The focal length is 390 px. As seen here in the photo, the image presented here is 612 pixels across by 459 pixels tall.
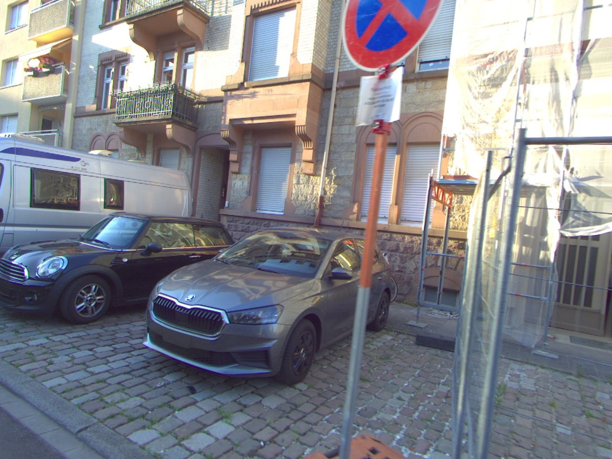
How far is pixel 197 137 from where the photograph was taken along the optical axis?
12355 mm

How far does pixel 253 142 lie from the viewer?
11.1m

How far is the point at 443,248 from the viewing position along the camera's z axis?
8.00 metres

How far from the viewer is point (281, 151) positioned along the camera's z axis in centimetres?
1084

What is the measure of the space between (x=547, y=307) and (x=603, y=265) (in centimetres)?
122

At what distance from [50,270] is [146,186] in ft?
13.2

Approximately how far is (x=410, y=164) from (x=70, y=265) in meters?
6.91

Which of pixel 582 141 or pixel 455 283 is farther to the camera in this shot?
pixel 455 283

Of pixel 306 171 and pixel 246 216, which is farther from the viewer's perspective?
pixel 246 216

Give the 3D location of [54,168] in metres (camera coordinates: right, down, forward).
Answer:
(-4.48, -1.05, 6.96)

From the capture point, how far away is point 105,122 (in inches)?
599

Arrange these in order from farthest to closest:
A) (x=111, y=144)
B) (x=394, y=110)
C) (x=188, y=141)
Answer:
1. (x=111, y=144)
2. (x=188, y=141)
3. (x=394, y=110)

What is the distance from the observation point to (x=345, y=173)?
372 inches

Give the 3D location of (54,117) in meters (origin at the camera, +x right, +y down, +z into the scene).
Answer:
(-12.34, -5.28, 19.28)

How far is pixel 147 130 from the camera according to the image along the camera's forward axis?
42.7 feet

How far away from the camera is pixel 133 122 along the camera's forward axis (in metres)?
12.5

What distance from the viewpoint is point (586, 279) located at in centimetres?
728

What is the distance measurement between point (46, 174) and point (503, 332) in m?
8.01

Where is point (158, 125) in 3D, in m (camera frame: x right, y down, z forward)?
(-4.58, -3.11, 12.11)

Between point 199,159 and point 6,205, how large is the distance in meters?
6.54

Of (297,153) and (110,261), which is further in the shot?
(297,153)

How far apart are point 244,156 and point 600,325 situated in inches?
363

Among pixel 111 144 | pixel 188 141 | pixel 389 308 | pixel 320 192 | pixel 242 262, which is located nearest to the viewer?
pixel 242 262
